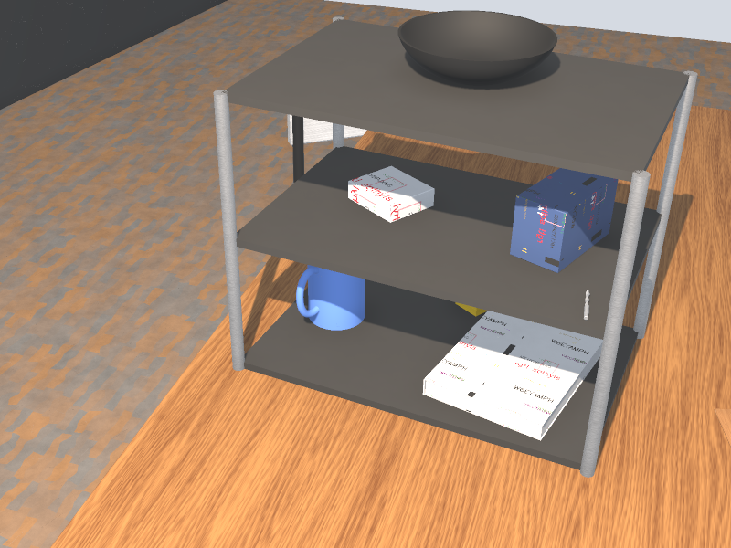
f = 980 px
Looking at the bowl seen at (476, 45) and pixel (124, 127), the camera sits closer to the bowl seen at (476, 45).
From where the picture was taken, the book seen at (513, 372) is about 1.2 meters away.
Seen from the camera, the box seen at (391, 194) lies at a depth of 1.2 meters.
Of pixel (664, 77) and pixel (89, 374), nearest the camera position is pixel (664, 77).
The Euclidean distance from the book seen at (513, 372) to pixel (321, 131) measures 1.3 meters.
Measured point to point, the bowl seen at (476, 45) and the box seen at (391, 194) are 0.2 meters apart.
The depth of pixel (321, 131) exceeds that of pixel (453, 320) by 1.0 meters.
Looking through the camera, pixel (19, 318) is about 2.9 meters away.
